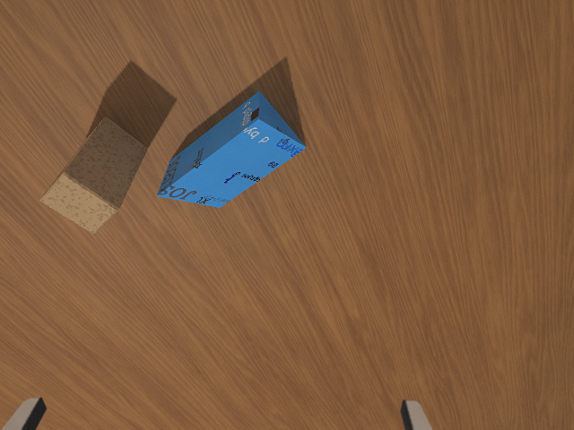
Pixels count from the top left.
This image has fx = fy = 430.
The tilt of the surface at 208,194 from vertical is 49 degrees.
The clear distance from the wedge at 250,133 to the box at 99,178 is 1.4cm.
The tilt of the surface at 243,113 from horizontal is 90 degrees.
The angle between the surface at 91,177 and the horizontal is 90 degrees.
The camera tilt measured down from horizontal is 54 degrees.
